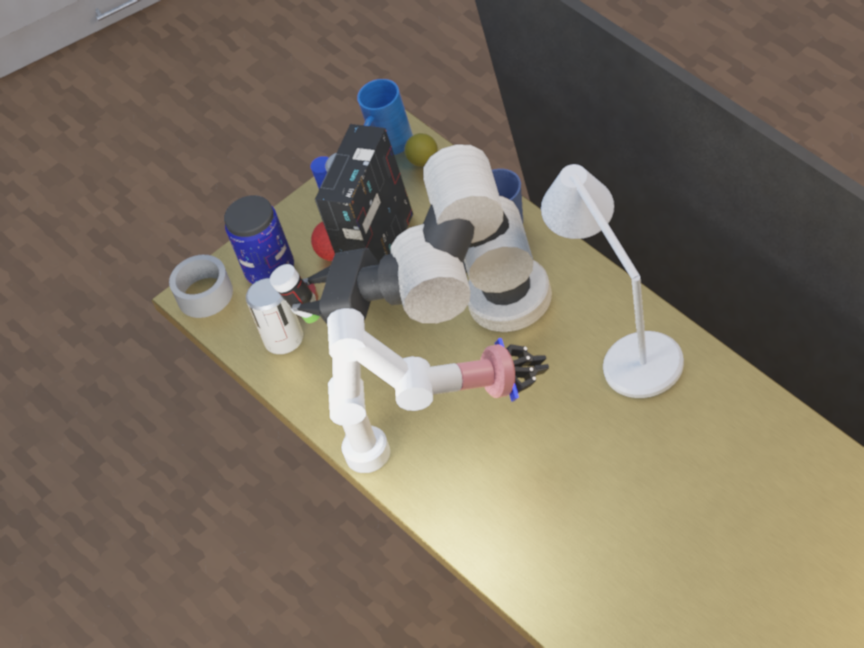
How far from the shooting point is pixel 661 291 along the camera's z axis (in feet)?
15.505

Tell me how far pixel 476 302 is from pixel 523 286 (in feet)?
0.275

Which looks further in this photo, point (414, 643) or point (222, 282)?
point (414, 643)

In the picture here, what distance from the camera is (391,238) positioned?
4.330 meters

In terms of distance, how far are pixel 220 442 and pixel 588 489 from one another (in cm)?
129.7

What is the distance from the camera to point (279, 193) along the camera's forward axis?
548.7 cm

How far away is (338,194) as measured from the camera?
13.690 feet

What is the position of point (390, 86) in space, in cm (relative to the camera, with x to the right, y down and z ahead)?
(-7.1, -40.4, 446.6)

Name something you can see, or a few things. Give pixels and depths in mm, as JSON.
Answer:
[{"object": "bottle", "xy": [292, 290], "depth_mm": 4102}, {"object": "can", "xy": [274, 318], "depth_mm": 4199}]

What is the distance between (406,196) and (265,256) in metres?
0.259

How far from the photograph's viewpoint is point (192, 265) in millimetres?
4387

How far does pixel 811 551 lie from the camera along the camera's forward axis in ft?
12.532

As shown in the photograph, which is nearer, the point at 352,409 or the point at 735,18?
the point at 352,409

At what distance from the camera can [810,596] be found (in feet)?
12.375

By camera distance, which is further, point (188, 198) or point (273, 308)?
point (188, 198)

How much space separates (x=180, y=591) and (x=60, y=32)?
1.561 m

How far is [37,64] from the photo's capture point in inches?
232.40

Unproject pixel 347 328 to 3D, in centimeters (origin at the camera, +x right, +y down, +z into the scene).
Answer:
(-12.4, 0.7, 385.1)
